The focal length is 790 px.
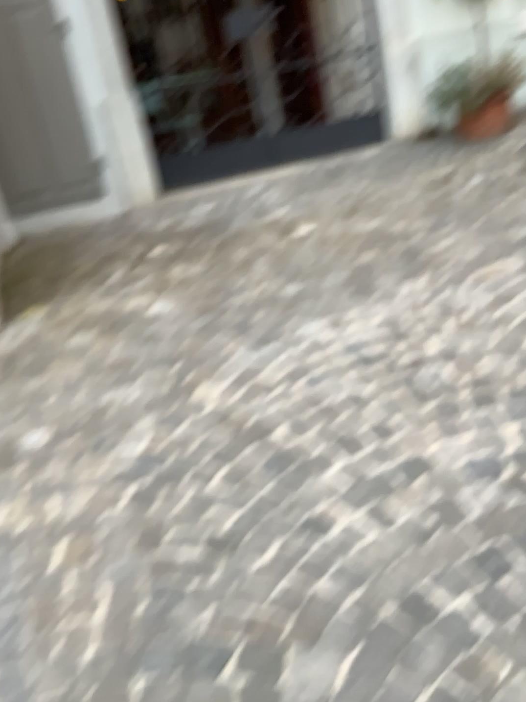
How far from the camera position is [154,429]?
2.64m

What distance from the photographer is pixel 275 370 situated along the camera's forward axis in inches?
113

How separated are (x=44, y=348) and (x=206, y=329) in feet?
2.34

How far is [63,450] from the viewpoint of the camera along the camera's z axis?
2617 millimetres

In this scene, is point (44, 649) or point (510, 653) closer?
point (510, 653)

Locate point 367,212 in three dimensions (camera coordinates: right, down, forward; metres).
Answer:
(0.59, -0.78, 4.48)

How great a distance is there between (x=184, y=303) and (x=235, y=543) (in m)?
1.72

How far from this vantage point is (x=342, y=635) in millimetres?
1735

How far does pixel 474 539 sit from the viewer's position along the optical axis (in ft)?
6.31

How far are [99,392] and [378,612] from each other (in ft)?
5.01

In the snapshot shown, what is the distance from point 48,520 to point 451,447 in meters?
1.18

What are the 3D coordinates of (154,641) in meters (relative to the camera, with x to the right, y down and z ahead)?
(-0.25, 0.66, 1.80)

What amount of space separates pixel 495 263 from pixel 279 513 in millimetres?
1793

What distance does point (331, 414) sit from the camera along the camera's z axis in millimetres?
2551

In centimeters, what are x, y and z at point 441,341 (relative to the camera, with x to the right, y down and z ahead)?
(65, -4, 286)

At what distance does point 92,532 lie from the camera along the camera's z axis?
2.20m

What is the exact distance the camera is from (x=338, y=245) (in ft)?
13.3

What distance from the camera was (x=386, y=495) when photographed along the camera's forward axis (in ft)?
7.05

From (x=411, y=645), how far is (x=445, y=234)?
2606mm
